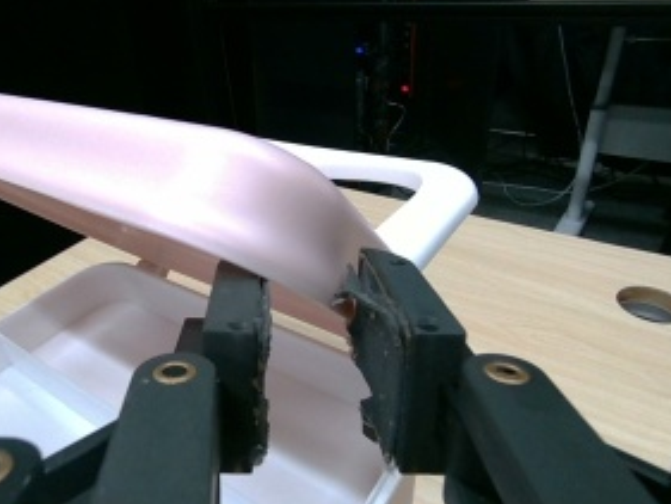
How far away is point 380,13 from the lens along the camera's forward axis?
115.8 cm

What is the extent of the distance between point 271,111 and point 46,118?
160.7 centimetres

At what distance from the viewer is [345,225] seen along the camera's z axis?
9.9 centimetres

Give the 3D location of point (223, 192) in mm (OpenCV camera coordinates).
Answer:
(-18, -10, 82)

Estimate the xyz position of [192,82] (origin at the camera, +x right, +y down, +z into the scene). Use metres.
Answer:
(-0.425, -0.504, 1.501)

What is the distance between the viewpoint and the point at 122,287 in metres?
0.301

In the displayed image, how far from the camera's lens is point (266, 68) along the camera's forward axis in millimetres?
1579

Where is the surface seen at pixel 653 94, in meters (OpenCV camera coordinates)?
(1.005, -0.504, 1.803)

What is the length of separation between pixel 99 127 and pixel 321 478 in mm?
164

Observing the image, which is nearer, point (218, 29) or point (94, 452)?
point (94, 452)

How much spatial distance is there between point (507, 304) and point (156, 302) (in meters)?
0.303

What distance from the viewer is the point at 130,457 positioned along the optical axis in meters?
0.051

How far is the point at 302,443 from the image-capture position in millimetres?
222

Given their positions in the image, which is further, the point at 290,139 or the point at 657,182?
the point at 657,182

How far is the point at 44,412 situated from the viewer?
23.7cm

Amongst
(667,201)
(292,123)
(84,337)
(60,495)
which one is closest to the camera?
(60,495)

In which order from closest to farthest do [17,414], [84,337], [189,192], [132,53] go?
[189,192]
[17,414]
[84,337]
[132,53]

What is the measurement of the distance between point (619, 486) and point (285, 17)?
1.388m

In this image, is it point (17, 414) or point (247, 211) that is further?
point (17, 414)

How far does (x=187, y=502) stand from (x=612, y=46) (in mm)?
1688

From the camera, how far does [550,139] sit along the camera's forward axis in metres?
2.088

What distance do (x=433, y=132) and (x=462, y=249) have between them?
169.1 cm

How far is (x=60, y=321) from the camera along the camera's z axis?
282mm
